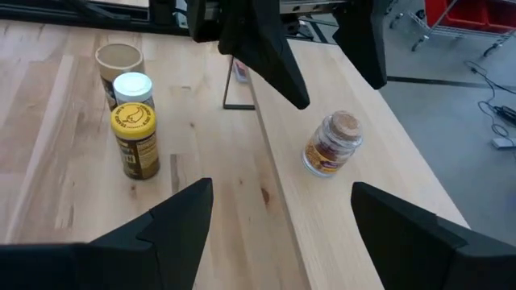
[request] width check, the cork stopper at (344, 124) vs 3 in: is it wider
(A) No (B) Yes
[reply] (A)
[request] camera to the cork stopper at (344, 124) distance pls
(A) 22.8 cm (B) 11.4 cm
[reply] (A)
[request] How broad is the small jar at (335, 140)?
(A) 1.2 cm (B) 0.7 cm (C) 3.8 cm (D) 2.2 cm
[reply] (C)
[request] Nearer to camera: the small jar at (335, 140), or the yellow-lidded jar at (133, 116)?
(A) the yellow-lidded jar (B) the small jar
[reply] (B)
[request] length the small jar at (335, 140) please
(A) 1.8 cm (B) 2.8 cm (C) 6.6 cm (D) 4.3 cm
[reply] (C)
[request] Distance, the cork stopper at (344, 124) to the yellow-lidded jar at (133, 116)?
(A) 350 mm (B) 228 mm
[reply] (B)
